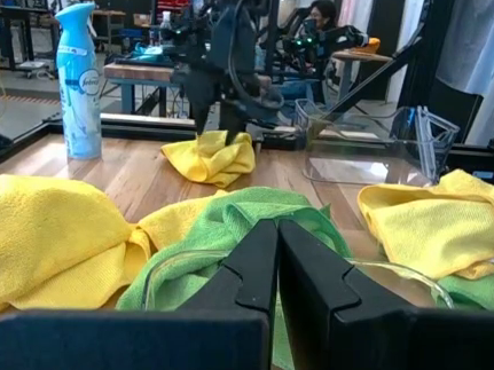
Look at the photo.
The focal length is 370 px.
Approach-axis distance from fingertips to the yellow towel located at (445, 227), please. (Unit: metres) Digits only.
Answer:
0.241
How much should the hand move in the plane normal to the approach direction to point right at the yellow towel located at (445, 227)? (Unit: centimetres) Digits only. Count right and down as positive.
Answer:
19.3, 12.5
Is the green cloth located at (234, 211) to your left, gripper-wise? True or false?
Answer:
true
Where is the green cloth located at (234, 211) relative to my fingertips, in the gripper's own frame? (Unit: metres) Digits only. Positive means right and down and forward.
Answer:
-0.022, 0.099, 0.224
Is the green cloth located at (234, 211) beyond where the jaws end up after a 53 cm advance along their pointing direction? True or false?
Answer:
false
